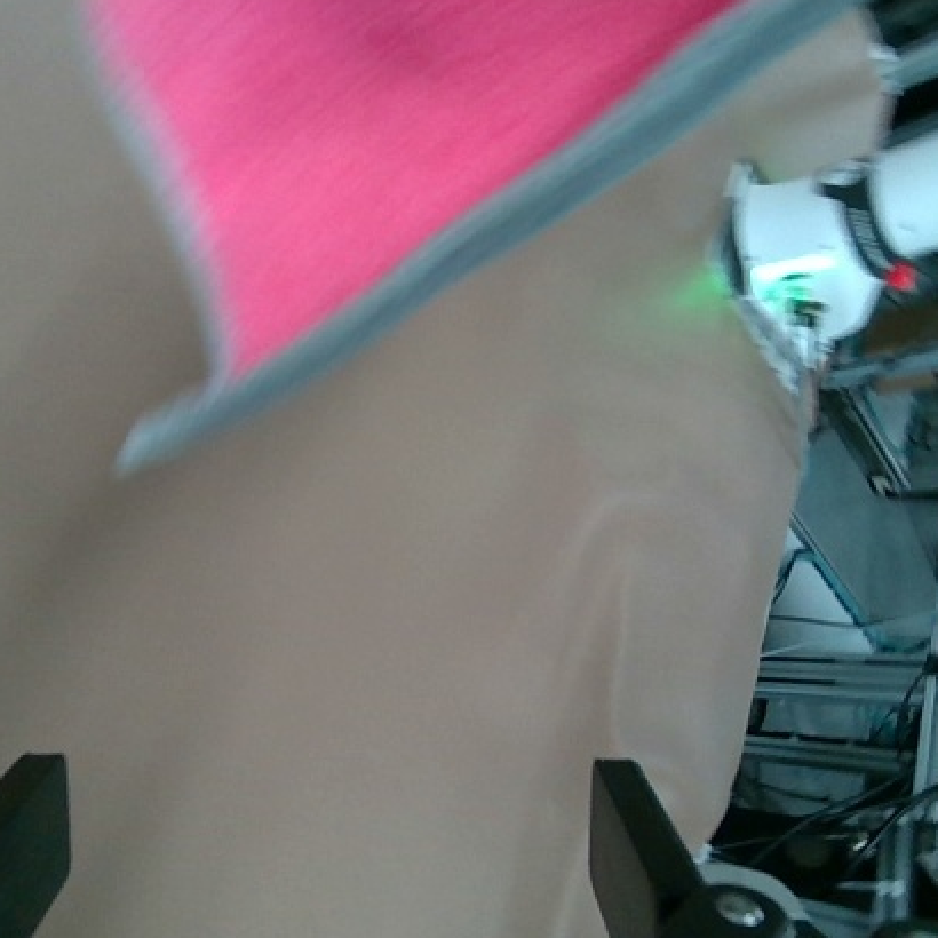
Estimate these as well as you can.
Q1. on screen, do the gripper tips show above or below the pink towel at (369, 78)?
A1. below

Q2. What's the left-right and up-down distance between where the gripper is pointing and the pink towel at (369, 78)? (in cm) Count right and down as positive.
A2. +0.5, -15.6

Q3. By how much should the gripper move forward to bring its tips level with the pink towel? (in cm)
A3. 9.6

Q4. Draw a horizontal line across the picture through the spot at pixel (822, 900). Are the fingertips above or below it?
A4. above

